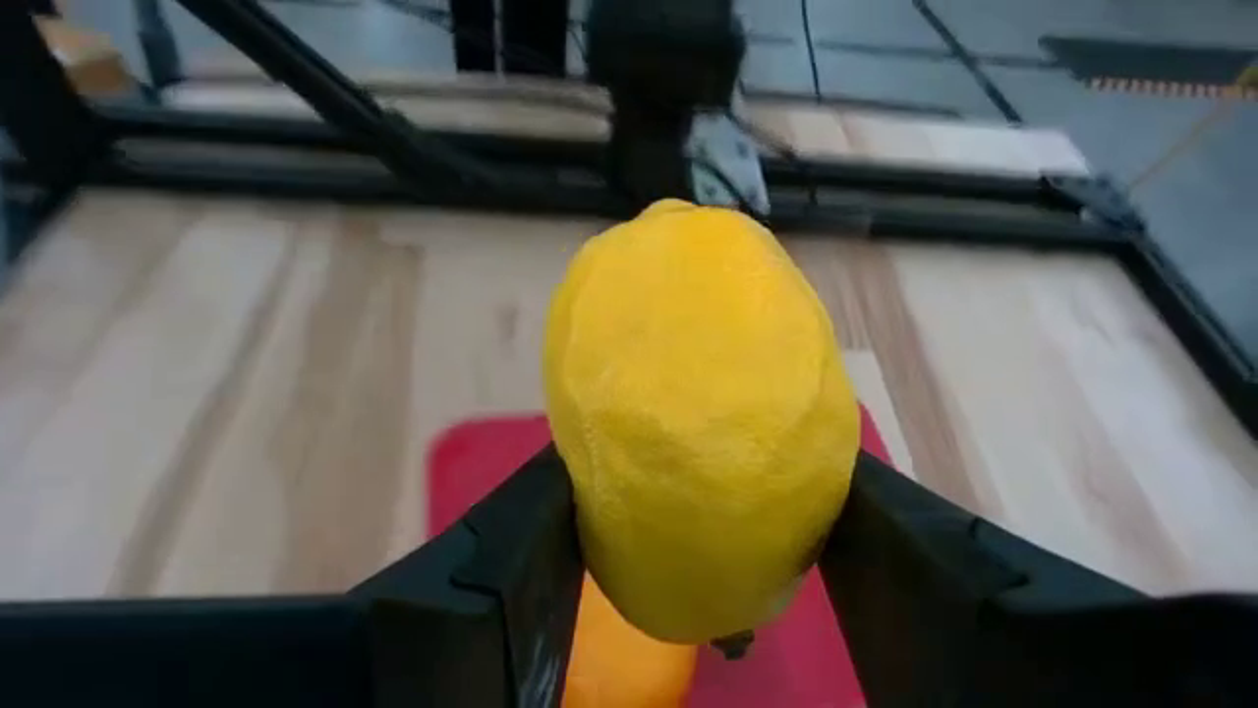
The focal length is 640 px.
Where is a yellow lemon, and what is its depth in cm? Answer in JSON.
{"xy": [700, 400], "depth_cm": 7.8}
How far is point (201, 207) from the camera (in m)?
0.404
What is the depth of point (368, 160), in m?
0.427
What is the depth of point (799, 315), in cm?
8.3
